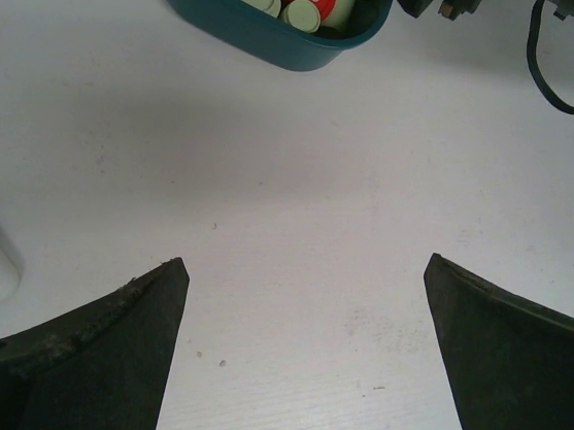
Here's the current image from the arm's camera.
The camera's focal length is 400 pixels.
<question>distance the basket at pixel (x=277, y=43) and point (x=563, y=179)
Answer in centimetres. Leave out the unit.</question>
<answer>30.9</answer>
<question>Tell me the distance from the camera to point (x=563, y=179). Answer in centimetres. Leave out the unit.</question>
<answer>38.8</answer>
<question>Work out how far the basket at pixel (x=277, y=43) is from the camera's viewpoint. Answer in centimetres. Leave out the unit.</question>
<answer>26.2</answer>
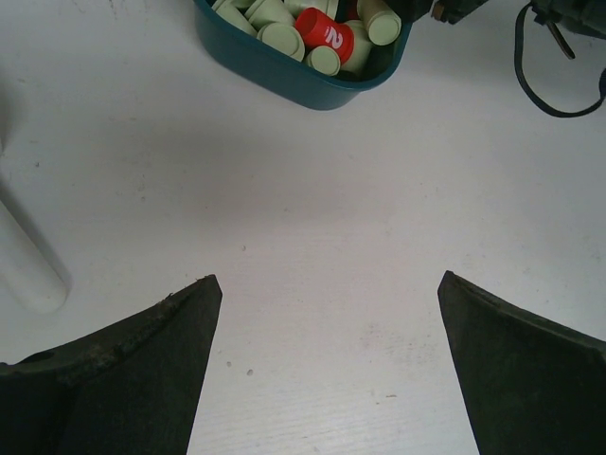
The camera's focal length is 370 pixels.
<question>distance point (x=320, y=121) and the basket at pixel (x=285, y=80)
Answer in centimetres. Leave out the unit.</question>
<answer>5.3</answer>
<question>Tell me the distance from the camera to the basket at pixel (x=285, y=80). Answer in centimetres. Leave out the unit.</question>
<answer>27.6</answer>
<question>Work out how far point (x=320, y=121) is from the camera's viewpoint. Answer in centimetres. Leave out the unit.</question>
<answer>31.6</answer>
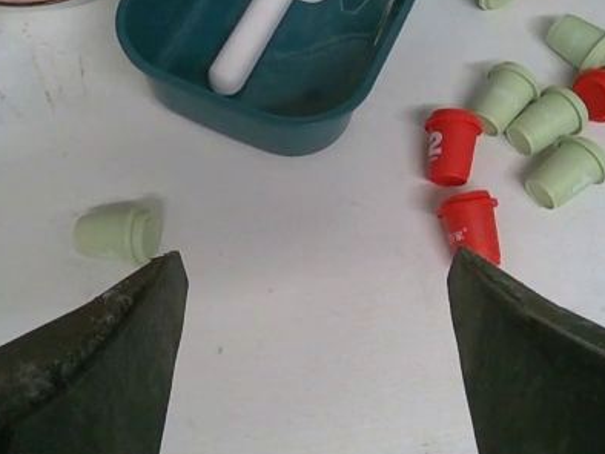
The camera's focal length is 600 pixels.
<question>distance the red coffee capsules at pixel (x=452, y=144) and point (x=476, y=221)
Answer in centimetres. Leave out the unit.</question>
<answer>5.2</answer>
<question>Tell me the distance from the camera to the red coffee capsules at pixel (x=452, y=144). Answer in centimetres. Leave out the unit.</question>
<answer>36.9</answer>
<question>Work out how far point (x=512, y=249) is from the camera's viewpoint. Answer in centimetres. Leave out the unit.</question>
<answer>37.5</answer>
